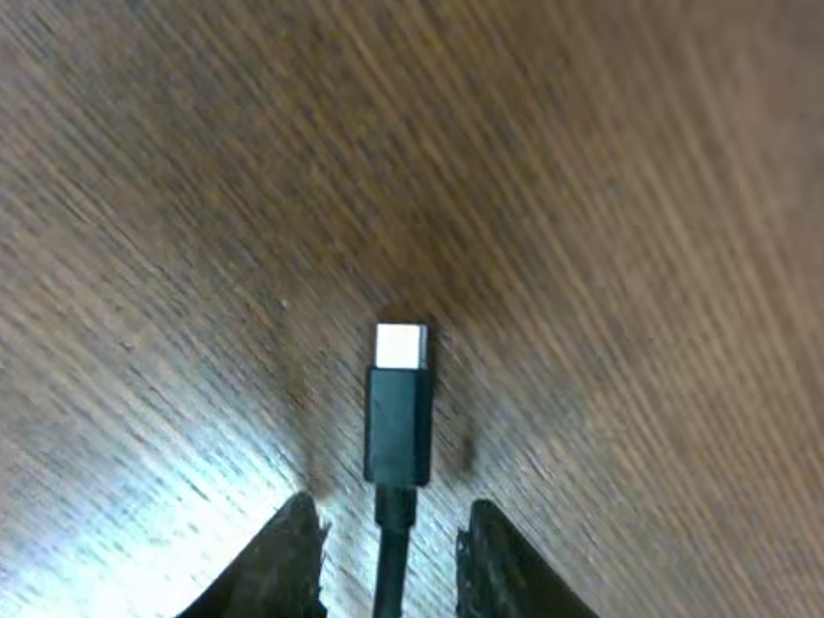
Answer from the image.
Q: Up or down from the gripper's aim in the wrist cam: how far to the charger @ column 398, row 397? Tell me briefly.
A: 2 cm up in the tool frame.
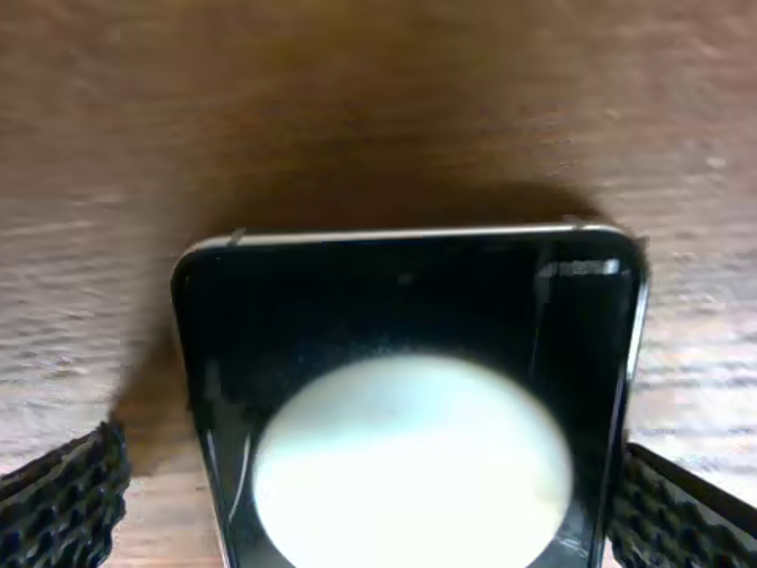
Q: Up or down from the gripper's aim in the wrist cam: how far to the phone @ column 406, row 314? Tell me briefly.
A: 3 cm up in the tool frame.
